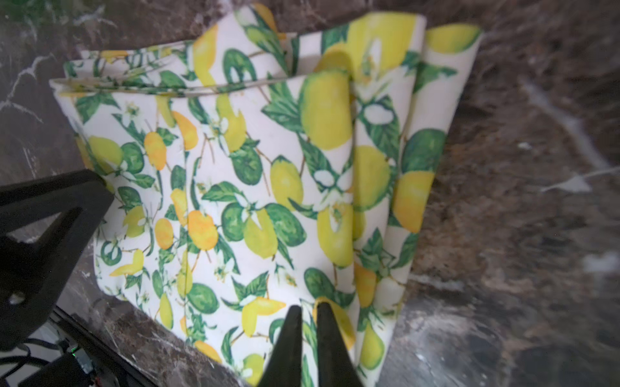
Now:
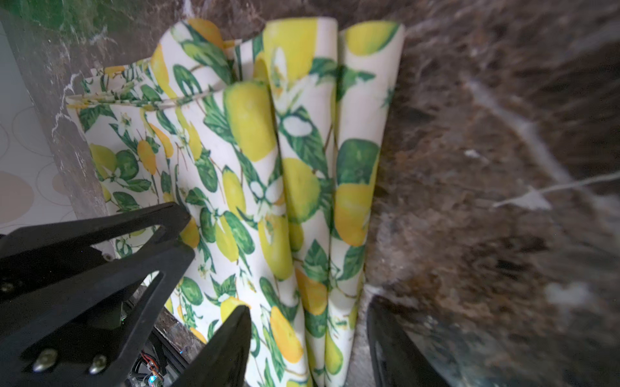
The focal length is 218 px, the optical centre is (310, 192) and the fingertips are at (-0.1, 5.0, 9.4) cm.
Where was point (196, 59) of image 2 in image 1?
[259, 45]
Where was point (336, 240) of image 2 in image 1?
[395, 228]
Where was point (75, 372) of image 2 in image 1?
out of view
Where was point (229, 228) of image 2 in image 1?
[270, 221]
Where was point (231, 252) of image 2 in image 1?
[265, 247]
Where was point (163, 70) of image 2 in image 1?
[210, 54]
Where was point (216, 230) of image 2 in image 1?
[248, 226]
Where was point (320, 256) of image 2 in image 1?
[379, 244]
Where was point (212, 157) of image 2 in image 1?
[260, 147]
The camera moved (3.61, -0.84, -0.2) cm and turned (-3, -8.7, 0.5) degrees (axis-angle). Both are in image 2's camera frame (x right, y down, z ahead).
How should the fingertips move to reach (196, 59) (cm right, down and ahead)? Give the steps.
Match in image 1: (259, 45)
Lens distortion: small
Corrected for the turn = (259, 45) rotated by (3, 8.7, -0.5) degrees = (290, 32)
Disparity in x = 290 - 196 = 94 px
Pixels from centre = 290 - 310 = -20 px
Depth = (focal length * move right - pixels from centre * move ahead) / disparity = (218 * 3.61 - (-20) * (-0.2)) / 94 = (786.98 - 4) / 94 = 782.98 / 94 = 8.3 cm
Right of the camera: about -4.4 cm
Down from the camera: about -4.8 cm
Offset = (right, down, depth) - fingertips = (-4.4, -4.8, 8.3) - (-0.1, 5.0, 9.4) = (-4.3, -9.8, -1.1) cm
Is that point where the fingertips would close? no
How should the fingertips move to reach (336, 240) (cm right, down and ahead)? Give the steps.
Match in image 1: (395, 228)
Lens distortion: small
Corrected for the turn = (395, 228) rotated by (3, 8.7, -0.5) degrees = (435, 218)
Disparity in x = 435 - 336 = 99 px
Pixels from centre = 435 - 310 = 125 px
Depth = (focal length * move right - pixels from centre * move ahead) / disparity = (218 * 3.61 - 125 * (-0.2)) / 99 = (786.98 - (-25)) / 99 = 811.98 / 99 = 8.2 cm
Right of the camera = (x - centre x) * depth / focal length = (336 - 310) * 8.2 / 218 = 1.0 cm
Down from the camera = (y - centre y) * depth / focal length = (240 - 192) * 8.2 / 218 = 1.8 cm
Offset = (right, down, depth) - fingertips = (1.0, 1.8, 8.2) - (-0.1, 5.0, 9.4) = (1.1, -3.2, -1.2) cm
Is that point where the fingertips would close? no
